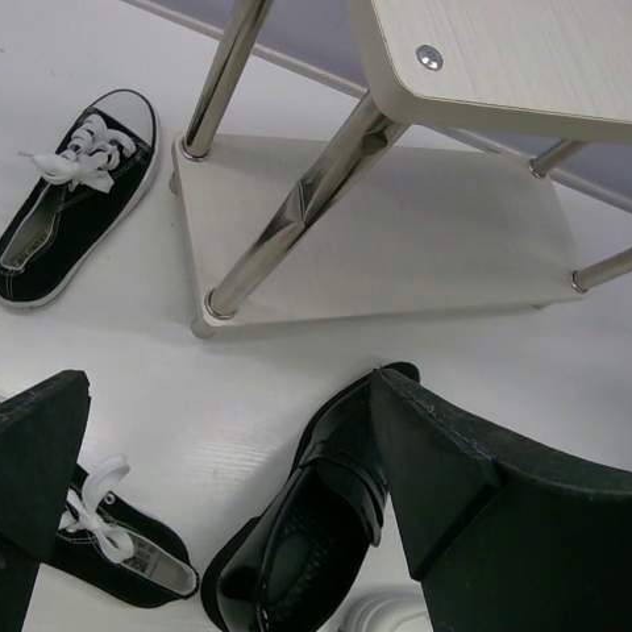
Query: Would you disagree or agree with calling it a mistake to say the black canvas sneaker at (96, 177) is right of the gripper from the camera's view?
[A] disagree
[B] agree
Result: [B]
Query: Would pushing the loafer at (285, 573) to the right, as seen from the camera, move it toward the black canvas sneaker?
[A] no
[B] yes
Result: [A]
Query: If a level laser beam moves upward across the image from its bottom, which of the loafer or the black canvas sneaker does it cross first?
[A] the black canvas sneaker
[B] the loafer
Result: [B]
